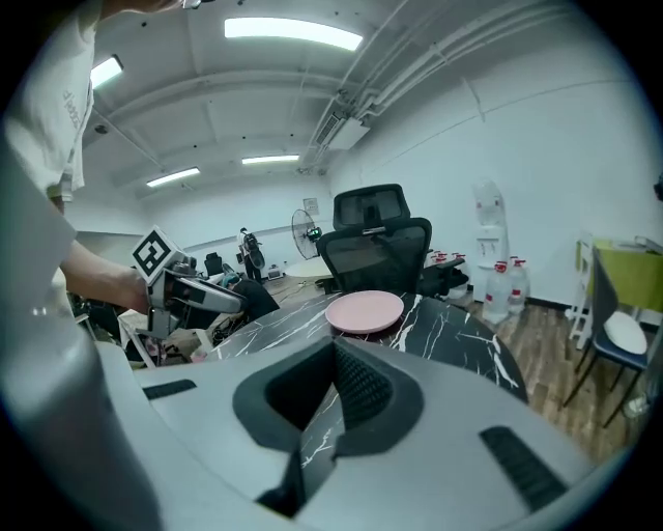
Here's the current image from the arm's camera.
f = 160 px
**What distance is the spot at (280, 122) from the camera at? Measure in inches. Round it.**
Roughly 97 in.

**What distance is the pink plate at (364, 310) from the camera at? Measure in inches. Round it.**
Roughly 20 in.

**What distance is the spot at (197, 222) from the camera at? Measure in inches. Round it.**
Roughly 139 in.

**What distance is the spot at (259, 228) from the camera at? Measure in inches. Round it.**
Roughly 168 in.

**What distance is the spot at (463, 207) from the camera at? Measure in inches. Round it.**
Roughly 60 in.

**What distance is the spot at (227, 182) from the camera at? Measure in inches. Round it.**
Roughly 145 in.

